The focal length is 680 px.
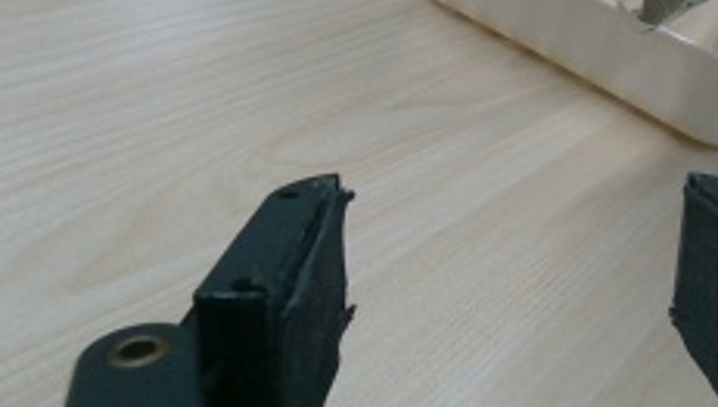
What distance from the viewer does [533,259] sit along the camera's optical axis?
0.249 m

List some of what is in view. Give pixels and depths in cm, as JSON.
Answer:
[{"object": "rack", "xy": [607, 38], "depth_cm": 32.8}]

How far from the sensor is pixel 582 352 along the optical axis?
8.56 inches

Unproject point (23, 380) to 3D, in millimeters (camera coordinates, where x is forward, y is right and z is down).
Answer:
(193, -87, 46)

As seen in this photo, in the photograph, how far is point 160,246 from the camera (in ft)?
0.770

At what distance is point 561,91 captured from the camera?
0.351 metres

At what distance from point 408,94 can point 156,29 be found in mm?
128

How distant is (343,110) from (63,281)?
0.456 ft

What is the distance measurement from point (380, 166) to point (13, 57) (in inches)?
6.51

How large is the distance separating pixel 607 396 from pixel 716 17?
0.879ft

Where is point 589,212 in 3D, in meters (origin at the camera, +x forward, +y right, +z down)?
(0.275, 0.097, 0.004)

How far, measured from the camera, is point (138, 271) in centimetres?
22.6

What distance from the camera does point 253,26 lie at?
36.3 cm

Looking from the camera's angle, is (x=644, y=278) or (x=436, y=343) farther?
(x=644, y=278)

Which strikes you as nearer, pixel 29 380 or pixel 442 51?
pixel 29 380

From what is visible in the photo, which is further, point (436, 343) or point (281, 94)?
point (281, 94)

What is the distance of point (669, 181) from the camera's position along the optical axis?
30.0cm

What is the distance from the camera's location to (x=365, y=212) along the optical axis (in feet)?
0.850
